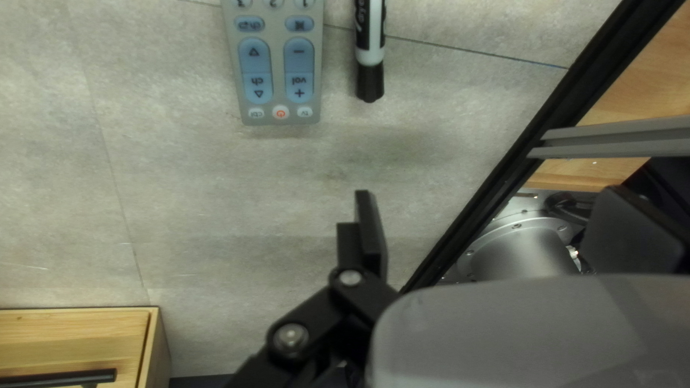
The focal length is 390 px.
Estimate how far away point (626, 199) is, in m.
0.133
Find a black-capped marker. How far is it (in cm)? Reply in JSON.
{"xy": [370, 54], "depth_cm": 21.0}
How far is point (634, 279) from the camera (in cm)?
8.3
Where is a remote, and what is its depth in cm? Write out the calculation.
Pixel: (278, 79)
Opposite edges: (232, 62), (321, 62)
Span in the image = 321 − 232 = 89 px
True span ≈ 4.6 cm
Distance = focal length × true span / span in the image = 390 × 4.6 / 89 = 20.2 cm
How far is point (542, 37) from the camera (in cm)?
23.4
